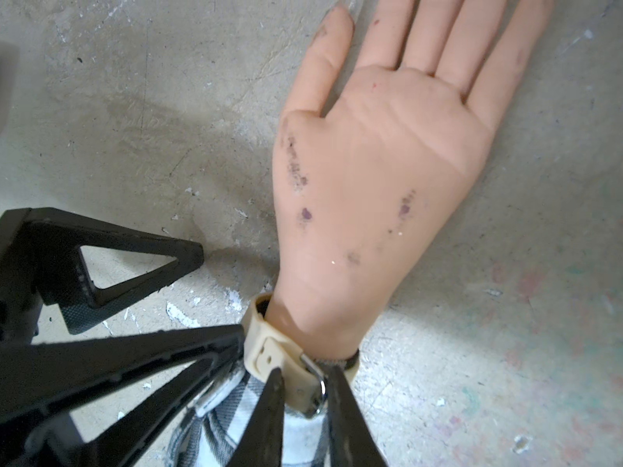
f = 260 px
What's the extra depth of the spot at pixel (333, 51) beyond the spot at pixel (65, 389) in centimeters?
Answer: 6.0 centimeters
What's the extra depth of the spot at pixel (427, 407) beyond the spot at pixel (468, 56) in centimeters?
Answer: 3.3 centimeters
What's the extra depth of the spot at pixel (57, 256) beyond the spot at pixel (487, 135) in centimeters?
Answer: 2.0 centimeters
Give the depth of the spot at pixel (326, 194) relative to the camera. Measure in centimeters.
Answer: 10.6 centimeters
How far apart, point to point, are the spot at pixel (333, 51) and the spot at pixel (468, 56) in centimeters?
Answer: 5.8 centimeters
